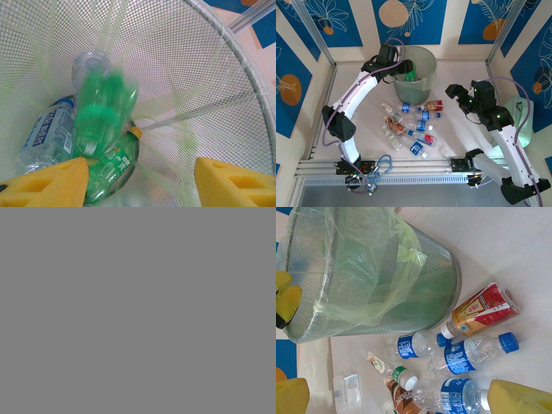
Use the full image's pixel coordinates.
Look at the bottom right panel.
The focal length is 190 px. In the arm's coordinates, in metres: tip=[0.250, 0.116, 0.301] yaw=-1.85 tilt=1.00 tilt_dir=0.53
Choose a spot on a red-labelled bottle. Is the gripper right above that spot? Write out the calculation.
Red-labelled bottle: pixel (482, 310)
Going straight down, the gripper lands at: (541, 363)
Offset right in the image ~ -0.058 m
Offset up in the image ~ 0.081 m
Image right, in the arm's axes = (cos(yaw), sin(yaw)) = (cos(-1.85), sin(-1.85)) = (-0.276, -0.961)
Image up, in the arm's axes = (-sin(yaw), cos(yaw)) = (0.961, -0.276)
Move = offset right * image right + offset up * image up = -0.058 * (-0.276, -0.961) + 0.081 * (0.961, -0.276) = (0.094, 0.033) m
New position = tip + move = (0.250, 0.116) + (0.094, 0.033) = (0.344, 0.149) m
Length of the move = sqrt(0.094**2 + 0.033**2) = 0.100 m
Lined up (within 0.02 m)? 0.100 >= 0.02, so no
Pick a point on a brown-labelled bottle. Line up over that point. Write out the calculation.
Brown-labelled bottle: pixel (404, 405)
Going straight down, the gripper lands at: (541, 363)
Offset right in the image ~ -0.240 m
Offset up in the image ~ -0.099 m
Image right, in the arm's axes = (cos(yaw), sin(yaw)) = (cos(-1.85), sin(-1.85)) = (-0.276, -0.961)
Image up, in the arm's axes = (-sin(yaw), cos(yaw)) = (0.961, -0.276)
Move = offset right * image right + offset up * image up = -0.240 * (-0.276, -0.961) + (-0.099) * (0.961, -0.276) = (-0.029, 0.258) m
New position = tip + move = (0.250, 0.116) + (-0.029, 0.258) = (0.221, 0.374) m
Length of the move = sqrt((-0.029)**2 + 0.258**2) = 0.260 m
Lined up before the move (within 0.02 m)? 0.260 >= 0.02, so no
